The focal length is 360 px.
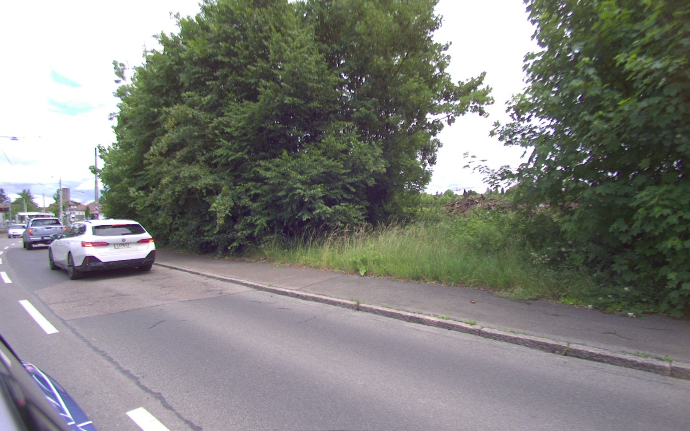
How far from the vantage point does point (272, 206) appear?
11248 millimetres

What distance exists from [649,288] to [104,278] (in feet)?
36.9

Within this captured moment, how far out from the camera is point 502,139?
7348 millimetres

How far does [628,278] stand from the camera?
17.4 ft

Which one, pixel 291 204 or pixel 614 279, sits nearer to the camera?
pixel 614 279

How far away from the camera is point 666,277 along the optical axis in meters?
4.87

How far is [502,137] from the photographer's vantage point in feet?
25.4

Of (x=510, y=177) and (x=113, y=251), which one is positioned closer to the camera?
(x=510, y=177)

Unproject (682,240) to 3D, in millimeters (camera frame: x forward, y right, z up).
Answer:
(4592, 4388, -329)

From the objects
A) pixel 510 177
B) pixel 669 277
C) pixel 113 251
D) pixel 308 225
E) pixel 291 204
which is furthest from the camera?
pixel 308 225

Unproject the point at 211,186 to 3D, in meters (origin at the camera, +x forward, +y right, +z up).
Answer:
(11.64, -4.16, 0.87)

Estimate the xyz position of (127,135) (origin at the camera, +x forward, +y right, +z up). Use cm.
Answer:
(1858, -1102, 396)

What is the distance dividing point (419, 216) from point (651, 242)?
34.5ft

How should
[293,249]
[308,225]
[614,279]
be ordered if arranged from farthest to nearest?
[308,225], [293,249], [614,279]

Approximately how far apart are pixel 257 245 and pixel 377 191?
5.57 metres

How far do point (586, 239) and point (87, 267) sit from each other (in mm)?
10261

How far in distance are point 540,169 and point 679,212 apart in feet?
7.74

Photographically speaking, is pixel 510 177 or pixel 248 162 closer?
pixel 510 177

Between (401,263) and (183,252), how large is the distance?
32.2 ft

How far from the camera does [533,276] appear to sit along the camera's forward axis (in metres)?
6.27

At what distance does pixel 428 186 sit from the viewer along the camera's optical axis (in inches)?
518

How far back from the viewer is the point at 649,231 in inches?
187

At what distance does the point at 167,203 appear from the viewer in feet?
43.6
